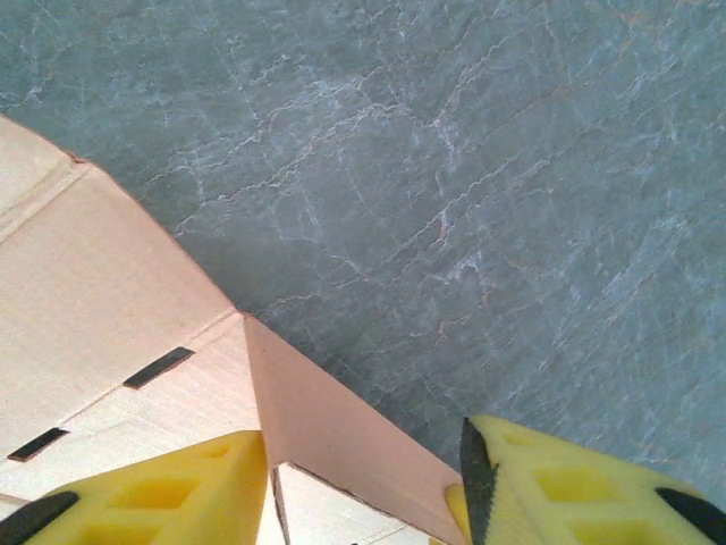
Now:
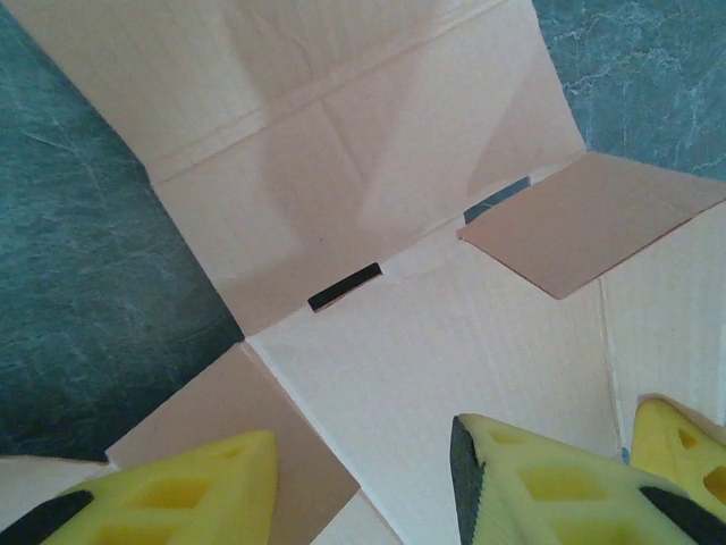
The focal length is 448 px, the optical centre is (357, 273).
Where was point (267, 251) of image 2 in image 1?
out of view
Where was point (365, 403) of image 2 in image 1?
hidden
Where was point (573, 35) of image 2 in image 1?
[251, 140]
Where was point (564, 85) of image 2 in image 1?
[259, 185]
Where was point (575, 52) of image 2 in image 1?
[261, 153]
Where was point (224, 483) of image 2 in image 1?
on the gripper
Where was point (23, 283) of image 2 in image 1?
out of view
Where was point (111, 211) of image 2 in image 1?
out of view
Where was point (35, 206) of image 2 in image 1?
out of view
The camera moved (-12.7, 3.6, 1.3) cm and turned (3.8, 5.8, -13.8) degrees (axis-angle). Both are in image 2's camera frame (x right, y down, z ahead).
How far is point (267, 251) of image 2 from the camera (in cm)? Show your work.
Same point in image 1: out of view, so can't triangulate
Depth ≈ 10.6 cm
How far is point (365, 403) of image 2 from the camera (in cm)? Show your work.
Same point in image 1: hidden, so can't triangulate
Depth ≈ 12.8 cm
